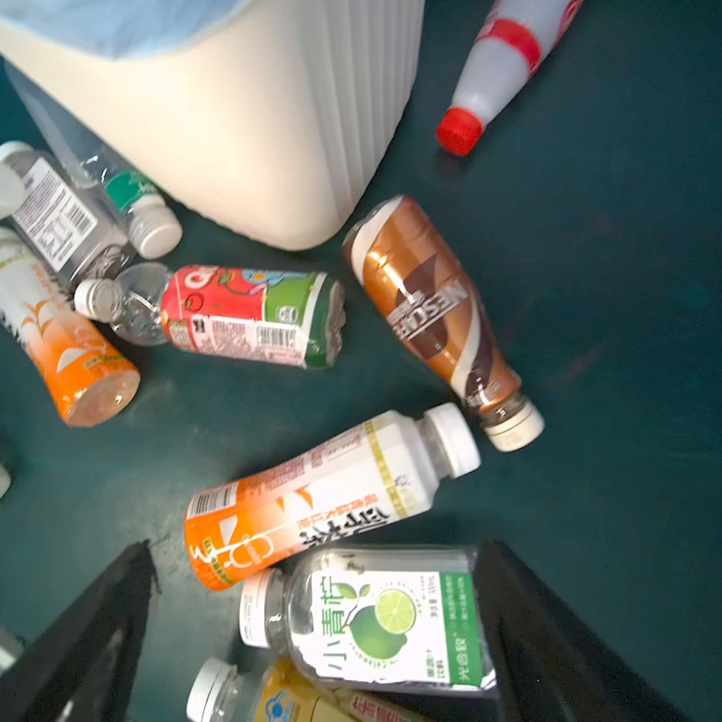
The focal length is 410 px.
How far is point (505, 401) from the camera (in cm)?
24.7
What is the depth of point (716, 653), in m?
0.23
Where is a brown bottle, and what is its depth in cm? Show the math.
Location: (410, 274)
Edges: (369, 214), (528, 443)
Span in the image = √((528 - 369)² + (443 - 214)²) = 279 px
Real span ≈ 16.4 cm
Depth = focal length · real span / span in the image = 410 · 16.4 / 279 = 24.1 cm
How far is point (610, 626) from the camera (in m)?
0.24
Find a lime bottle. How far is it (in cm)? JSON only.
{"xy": [373, 620], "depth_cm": 23.6}
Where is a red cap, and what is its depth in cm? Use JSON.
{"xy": [458, 133], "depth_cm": 29.5}
